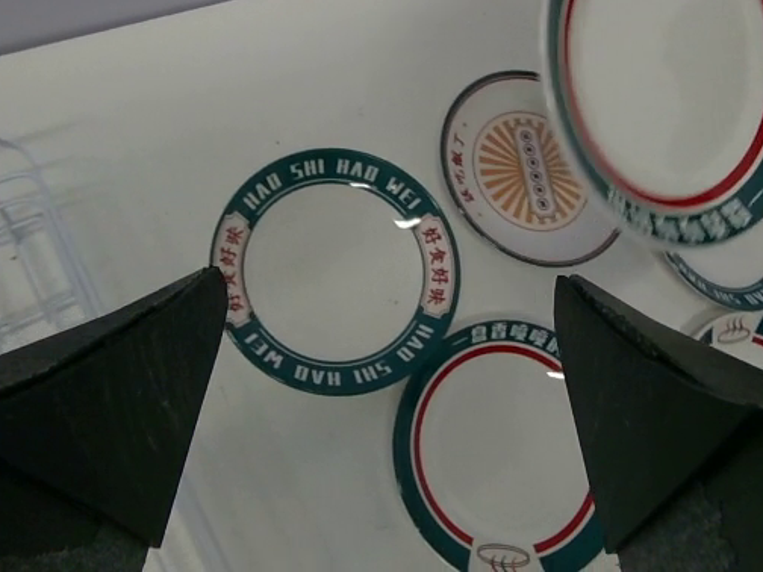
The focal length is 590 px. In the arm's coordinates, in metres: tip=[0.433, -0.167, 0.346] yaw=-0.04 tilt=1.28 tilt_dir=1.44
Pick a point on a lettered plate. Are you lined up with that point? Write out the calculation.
Lettered plate: at (330, 224)
Spot straight below the gripper: (279, 395)
Gap right in the image ≈ 0.029 m
Gap up in the image ≈ 0.137 m
Image right, in the arm's axes = (cos(yaw), sin(yaw)) = (cos(-0.04), sin(-0.04)) = (0.999, -0.040)
Image up, in the arm's axes = (-sin(yaw), cos(yaw)) = (0.040, 0.999)
Move = gap right × image right + gap up × image up = 0.029 × (0.999, -0.040) + 0.137 × (0.040, 0.999) = (0.034, 0.136) m
Goal = tip + move = (0.433, -0.167) + (0.034, 0.136) = (0.467, -0.031) m
Distance to move = √(0.034² + 0.136²) = 0.140 m
Lined up (within 0.02 m)? 0.140 ≥ 0.02, so no
